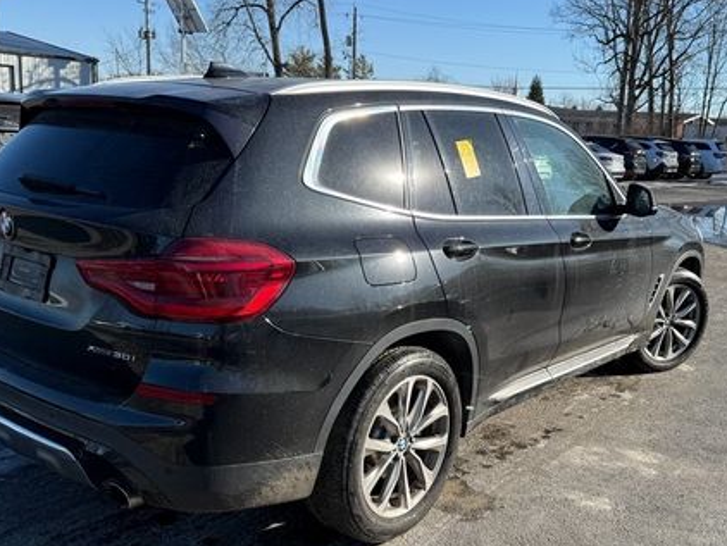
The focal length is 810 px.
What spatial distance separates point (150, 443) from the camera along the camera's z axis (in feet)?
8.69

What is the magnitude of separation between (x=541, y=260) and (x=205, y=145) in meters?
1.75

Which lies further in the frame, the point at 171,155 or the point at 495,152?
the point at 495,152

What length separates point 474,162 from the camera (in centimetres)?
370

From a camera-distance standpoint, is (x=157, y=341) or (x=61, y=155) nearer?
(x=157, y=341)

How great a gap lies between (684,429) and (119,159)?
3.41m

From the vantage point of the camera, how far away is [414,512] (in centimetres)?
332

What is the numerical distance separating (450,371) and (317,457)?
0.73 m

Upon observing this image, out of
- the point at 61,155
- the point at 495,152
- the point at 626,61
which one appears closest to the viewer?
the point at 61,155

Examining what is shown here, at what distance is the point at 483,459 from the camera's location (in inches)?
161

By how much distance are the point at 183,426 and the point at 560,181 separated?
2514 mm

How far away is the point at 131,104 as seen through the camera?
10.1ft

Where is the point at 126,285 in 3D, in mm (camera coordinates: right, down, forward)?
(-752, 40, 2660)

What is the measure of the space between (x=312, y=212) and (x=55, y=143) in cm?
112

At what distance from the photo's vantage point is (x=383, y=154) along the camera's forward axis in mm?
3272

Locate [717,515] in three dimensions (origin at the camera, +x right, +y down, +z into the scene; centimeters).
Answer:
(160, 110, 351)

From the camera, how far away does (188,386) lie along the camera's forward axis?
260 cm

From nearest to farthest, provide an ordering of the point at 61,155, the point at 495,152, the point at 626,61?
the point at 61,155 → the point at 495,152 → the point at 626,61

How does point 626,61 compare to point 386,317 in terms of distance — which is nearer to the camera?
point 386,317

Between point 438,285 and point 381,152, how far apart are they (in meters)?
0.58

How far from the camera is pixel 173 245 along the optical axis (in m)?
2.63

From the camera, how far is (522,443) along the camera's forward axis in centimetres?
429

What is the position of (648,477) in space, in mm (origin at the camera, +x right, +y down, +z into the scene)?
(1415, 1019, 3896)
